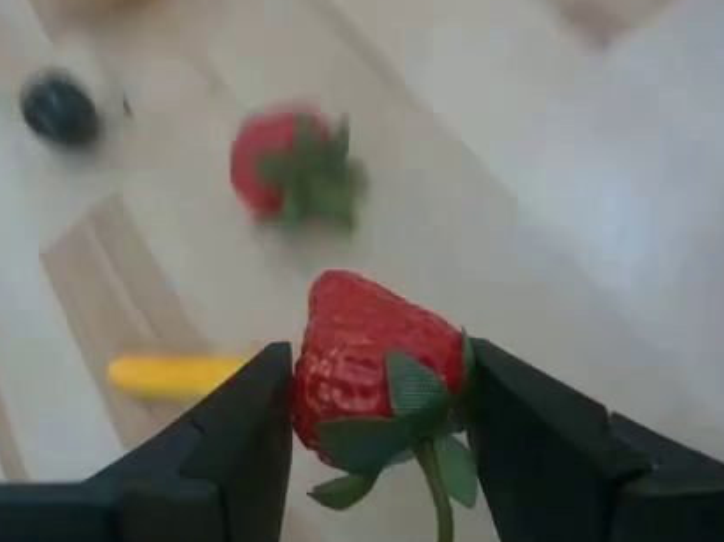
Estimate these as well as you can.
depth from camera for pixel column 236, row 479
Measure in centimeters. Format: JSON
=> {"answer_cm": 6.3}
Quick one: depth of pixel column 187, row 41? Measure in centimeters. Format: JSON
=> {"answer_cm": 19.8}
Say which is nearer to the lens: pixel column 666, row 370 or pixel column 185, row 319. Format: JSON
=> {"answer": "pixel column 666, row 370"}
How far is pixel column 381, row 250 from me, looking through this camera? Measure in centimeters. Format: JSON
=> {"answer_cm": 16.1}
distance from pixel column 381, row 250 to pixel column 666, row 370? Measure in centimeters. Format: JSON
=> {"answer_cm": 7.5}
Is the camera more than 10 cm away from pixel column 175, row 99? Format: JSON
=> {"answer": true}
